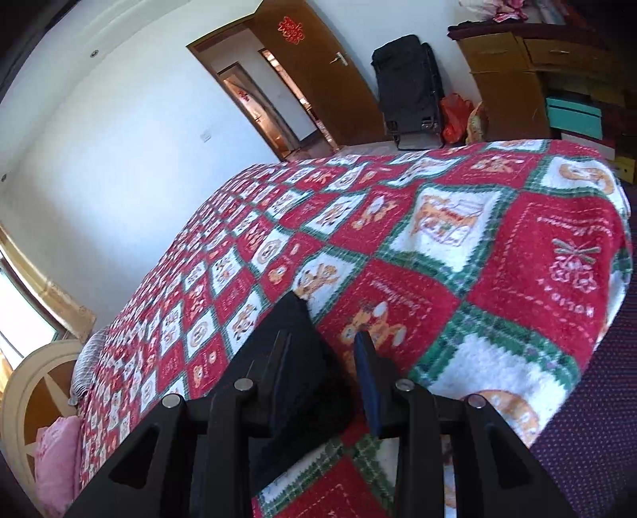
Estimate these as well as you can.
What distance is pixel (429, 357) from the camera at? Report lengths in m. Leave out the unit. 0.10
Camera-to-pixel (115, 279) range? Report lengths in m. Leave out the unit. 1.86
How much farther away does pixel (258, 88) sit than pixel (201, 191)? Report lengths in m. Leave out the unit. 0.98
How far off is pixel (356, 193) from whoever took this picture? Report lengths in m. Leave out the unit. 0.33
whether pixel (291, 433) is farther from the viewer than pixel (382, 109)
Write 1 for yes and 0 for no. 0
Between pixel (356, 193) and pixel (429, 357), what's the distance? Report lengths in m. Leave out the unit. 0.28
